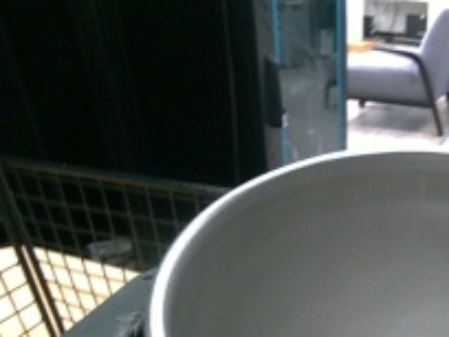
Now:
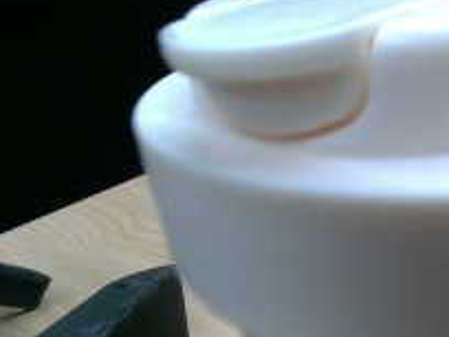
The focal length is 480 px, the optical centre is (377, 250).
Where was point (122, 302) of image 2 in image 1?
on the gripper
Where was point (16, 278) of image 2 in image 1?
out of view
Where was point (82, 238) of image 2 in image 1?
out of view
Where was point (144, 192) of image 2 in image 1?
out of view
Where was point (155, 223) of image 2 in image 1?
out of view
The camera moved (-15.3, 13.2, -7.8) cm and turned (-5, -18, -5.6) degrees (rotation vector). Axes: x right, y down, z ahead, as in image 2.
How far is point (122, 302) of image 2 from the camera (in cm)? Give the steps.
Same point in image 1: it moves with the camera, so can't triangulate
Estimated depth: about 7.3 cm
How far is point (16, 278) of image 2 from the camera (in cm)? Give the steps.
Same point in image 1: out of view, so can't triangulate
Estimated depth: about 27.9 cm
